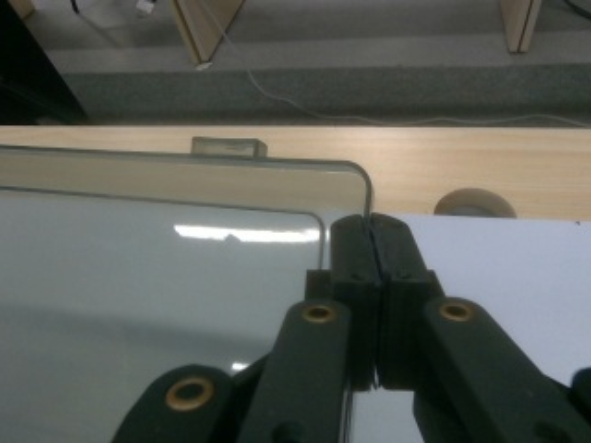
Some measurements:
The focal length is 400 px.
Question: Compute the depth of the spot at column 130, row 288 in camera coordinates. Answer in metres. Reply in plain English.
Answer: The spot at column 130, row 288 has a depth from the camera of 0.212 metres.

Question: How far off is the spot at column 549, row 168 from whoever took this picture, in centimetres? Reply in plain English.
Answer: The spot at column 549, row 168 appears at a camera distance of 24.9 centimetres.

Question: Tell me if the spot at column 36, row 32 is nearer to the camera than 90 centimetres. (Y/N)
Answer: N.

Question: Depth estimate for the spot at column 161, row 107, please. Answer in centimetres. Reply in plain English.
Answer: The z-distance from the camera to the spot at column 161, row 107 is 151.8 centimetres.

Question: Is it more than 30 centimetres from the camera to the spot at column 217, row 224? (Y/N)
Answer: N.

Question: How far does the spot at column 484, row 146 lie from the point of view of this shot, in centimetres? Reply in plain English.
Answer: From where the picture was taken, the spot at column 484, row 146 is about 27.1 centimetres away.

